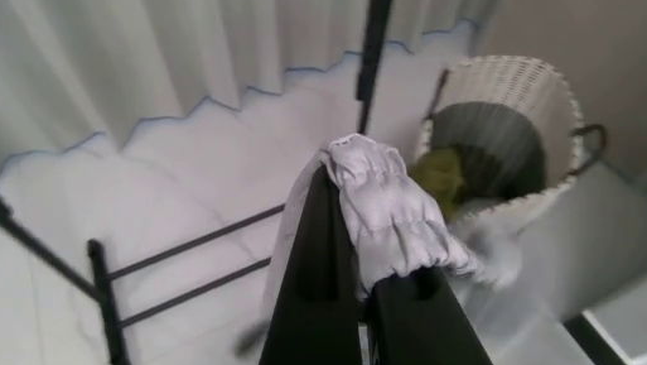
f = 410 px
Query: Tell me if the spot at (165,106) is farther away than the spot at (604,331).
Result: Yes
Query: Find the real distance, not the image one, between the spot at (165,106) and the spot at (268,81). Use mm.
Result: My estimate is 369 mm.
Query: How far does the camera sit from the spot at (580,323), in mm?
Result: About 1050 mm from the camera.
Query: The spot at (268,81) farther than the spot at (520,315) by, in mm?
Result: 385 mm behind.
Query: Judging from the image, how far is the spot at (604,331) from the spot at (511,71), in mm?
Result: Close to 673 mm.
